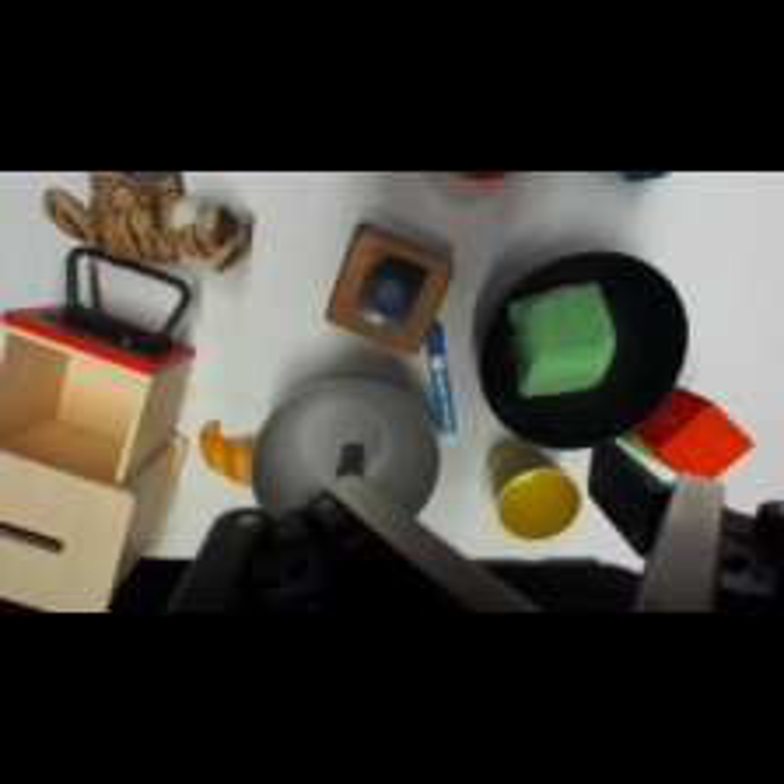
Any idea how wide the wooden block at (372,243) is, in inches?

3.3 in

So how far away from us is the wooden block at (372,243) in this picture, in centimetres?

34.9 cm

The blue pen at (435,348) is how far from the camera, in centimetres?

40.6 cm

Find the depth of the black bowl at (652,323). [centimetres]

37.2 cm

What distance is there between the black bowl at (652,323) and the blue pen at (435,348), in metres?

0.191 m

